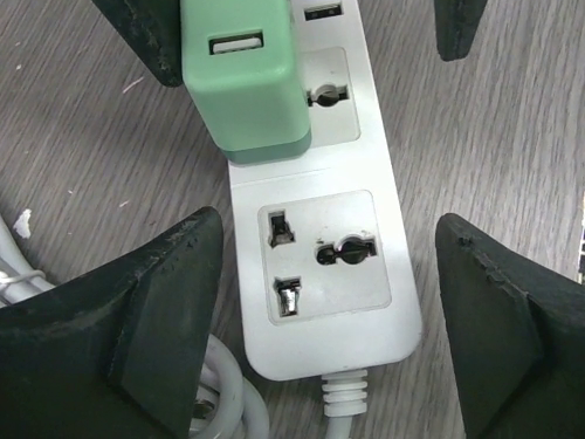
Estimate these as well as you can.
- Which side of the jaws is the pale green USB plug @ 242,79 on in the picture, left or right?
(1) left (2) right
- 1
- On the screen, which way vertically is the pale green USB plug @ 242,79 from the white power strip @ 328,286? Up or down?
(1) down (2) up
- 2
